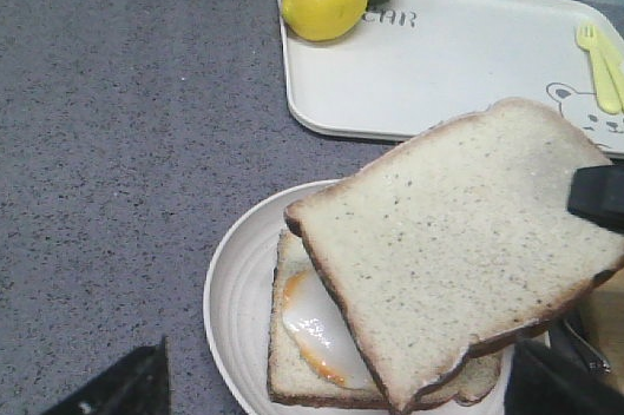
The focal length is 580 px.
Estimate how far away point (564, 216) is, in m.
0.246
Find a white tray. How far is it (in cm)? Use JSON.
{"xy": [425, 59], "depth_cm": 54.3}
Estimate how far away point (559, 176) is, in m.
0.253
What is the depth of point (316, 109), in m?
0.463
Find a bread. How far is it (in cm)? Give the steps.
Location: (446, 250)
Edge pixels: (343, 312), (569, 188)
Size in pixels = √((569 − 343)² + (312 − 188)²) = 258 px
Physical size ≈ 11.2 cm
Depth = focal length × physical size / size in pixels = 580 × 11.2 / 258 = 25.2 cm
